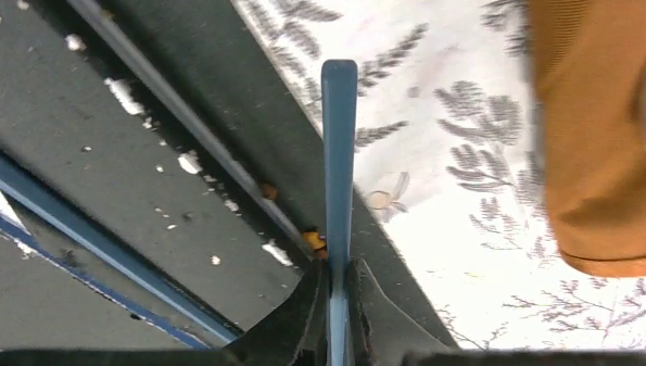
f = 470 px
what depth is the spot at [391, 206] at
159 millimetres
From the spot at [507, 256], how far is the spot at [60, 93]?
161 millimetres
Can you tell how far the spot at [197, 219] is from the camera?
153 millimetres
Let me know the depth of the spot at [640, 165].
133 millimetres
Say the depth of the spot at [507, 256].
184 millimetres
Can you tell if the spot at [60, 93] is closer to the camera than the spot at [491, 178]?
yes
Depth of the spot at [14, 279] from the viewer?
158 millimetres
